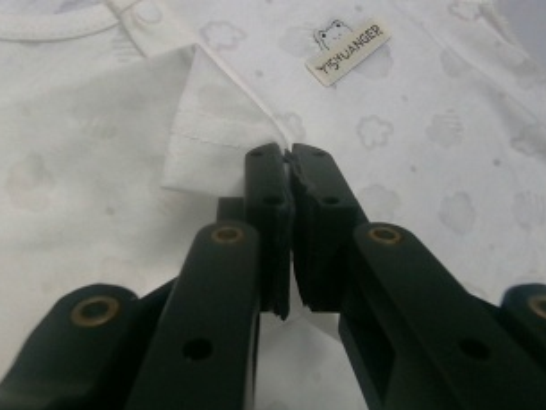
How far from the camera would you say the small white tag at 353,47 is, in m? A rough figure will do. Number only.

0.16

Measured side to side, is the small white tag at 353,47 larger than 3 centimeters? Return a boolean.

False

